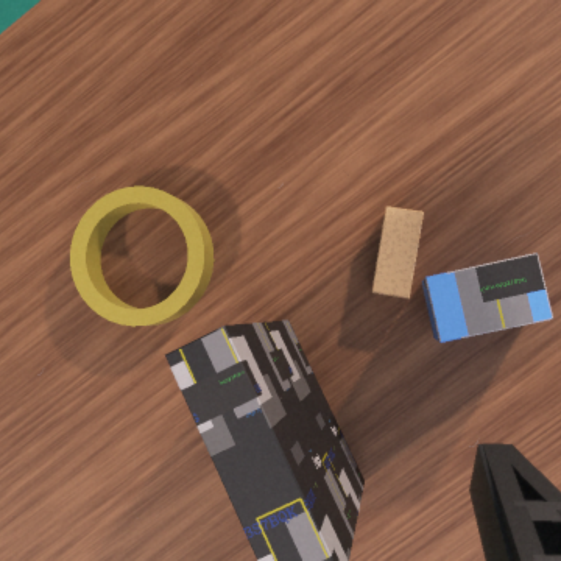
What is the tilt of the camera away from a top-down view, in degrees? 11
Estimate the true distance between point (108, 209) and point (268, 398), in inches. 9.0
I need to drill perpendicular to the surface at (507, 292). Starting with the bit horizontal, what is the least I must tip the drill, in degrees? 90
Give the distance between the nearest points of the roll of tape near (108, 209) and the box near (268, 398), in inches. 1.9
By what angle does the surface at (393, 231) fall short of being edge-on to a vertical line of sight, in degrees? 90
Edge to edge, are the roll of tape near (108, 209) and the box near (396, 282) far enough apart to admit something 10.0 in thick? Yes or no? no
